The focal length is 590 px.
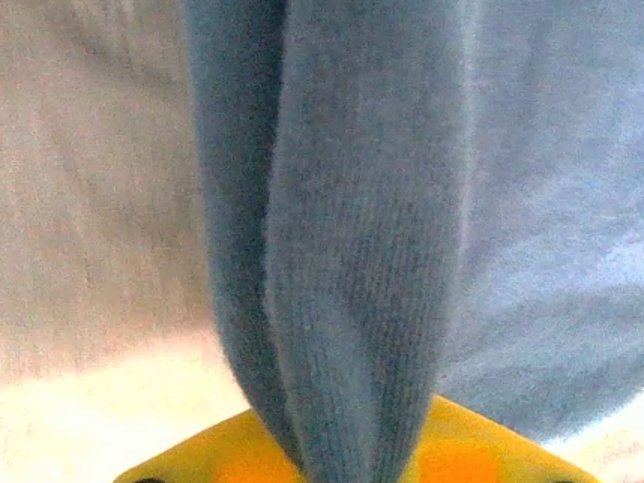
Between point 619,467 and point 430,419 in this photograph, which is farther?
point 619,467

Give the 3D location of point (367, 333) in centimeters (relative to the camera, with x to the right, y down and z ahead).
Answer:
(0.6, 1.1, 7.5)

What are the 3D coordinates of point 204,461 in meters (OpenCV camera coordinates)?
(-0.013, 0.025, 0.070)

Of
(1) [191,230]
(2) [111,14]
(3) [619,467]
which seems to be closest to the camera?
(2) [111,14]

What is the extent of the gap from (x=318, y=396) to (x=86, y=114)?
0.152ft

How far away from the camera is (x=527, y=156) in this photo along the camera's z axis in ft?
0.365

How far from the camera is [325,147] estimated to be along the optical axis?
0.074 m

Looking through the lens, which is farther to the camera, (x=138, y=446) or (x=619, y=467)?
(x=619, y=467)

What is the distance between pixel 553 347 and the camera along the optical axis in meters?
0.147

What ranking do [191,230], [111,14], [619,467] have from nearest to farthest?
[111,14], [191,230], [619,467]

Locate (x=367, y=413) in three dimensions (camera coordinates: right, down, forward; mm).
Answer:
(6, 21, 75)

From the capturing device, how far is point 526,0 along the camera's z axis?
94 millimetres

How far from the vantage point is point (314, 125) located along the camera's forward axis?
0.242 ft

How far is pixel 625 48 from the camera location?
0.109m

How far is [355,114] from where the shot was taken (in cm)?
7.3

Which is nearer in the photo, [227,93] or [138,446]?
[227,93]

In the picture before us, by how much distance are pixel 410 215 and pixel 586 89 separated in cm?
5.9

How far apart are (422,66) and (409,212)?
0.74 inches

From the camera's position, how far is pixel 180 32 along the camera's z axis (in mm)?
76

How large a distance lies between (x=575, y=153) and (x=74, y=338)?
0.320 ft

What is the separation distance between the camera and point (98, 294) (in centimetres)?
9.0

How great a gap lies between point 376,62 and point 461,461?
5.0 centimetres

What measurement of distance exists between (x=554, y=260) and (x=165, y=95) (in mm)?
92
